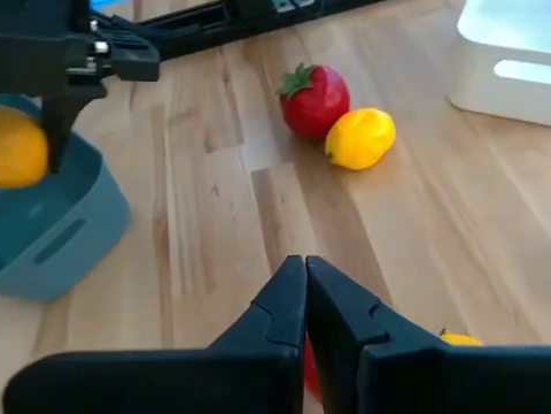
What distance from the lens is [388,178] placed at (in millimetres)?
344

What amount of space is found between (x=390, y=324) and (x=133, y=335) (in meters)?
0.29

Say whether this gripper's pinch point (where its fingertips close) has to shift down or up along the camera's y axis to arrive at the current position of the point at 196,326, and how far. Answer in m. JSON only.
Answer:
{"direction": "down", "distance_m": 0.078}

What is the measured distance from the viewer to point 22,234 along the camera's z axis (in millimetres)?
377

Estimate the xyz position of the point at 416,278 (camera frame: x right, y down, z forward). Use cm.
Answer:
(11.0, 5.6, 29.2)

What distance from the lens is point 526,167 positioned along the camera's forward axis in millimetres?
327

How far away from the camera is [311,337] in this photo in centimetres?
9.0

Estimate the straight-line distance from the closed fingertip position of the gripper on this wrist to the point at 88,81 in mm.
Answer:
193

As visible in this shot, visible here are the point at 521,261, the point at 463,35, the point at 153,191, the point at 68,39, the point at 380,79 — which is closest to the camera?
the point at 68,39

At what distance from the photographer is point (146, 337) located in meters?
0.30

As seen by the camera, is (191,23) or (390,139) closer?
(390,139)

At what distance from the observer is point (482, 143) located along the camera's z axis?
0.35 m

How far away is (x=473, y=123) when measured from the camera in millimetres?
361

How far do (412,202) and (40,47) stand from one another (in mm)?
286

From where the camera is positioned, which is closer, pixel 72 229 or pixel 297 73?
pixel 72 229

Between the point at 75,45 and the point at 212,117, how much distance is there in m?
0.25

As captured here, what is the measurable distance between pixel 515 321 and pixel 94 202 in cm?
32.9

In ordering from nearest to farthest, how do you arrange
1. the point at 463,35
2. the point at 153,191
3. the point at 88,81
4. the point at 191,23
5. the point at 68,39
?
the point at 68,39 < the point at 88,81 < the point at 463,35 < the point at 153,191 < the point at 191,23

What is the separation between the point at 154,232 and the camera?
35.4 cm

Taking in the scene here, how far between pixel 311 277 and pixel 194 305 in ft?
0.80

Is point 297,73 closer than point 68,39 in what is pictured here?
No

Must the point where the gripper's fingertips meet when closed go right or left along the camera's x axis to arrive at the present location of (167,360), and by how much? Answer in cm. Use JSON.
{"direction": "left", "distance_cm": 2.0}

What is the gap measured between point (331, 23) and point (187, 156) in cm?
26.0

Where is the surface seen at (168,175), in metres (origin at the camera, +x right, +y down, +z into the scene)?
(-0.112, -0.033, 0.389)

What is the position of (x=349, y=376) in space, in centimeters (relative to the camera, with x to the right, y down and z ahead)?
(1.3, 3.0, 6.5)

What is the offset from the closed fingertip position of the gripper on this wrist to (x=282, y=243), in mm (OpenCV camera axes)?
(-4, 13, 217)

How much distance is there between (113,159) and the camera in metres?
0.41
